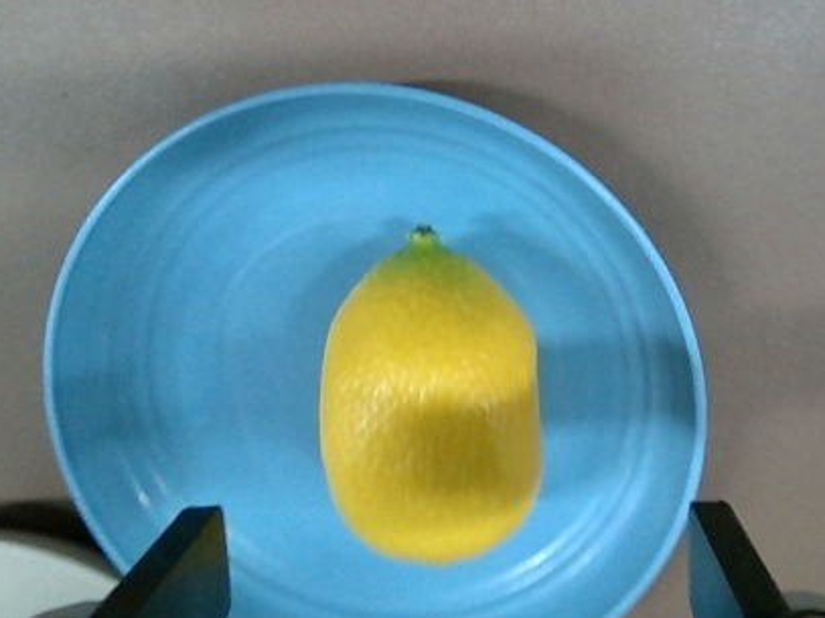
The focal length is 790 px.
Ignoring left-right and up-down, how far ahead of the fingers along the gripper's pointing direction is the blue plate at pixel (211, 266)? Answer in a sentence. The fingertips would draw level with the blue plate at pixel (211, 266) after a forward move of 8.7 centimeters.
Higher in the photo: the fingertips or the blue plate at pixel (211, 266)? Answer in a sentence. The blue plate at pixel (211, 266) is higher in the photo.
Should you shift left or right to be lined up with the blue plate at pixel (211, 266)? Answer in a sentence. For alignment with the blue plate at pixel (211, 266), the direction of travel is left.
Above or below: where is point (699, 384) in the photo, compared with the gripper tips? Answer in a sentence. Point (699, 384) appears above the gripper tips in the photo.
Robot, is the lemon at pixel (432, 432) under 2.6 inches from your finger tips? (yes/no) Yes
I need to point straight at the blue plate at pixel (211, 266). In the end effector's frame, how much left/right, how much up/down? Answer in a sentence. The in-plane displacement from the gripper axis to the blue plate at pixel (211, 266) amounts to 8.2 centimeters to the left and 3.8 centimeters up.
